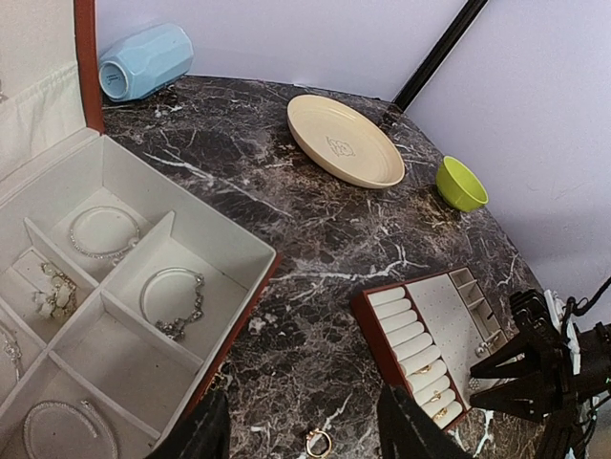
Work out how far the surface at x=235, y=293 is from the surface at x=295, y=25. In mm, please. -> 464mm
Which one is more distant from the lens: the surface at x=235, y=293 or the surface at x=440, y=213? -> the surface at x=440, y=213
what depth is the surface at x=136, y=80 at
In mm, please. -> 301mm
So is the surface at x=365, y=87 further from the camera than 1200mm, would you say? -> no
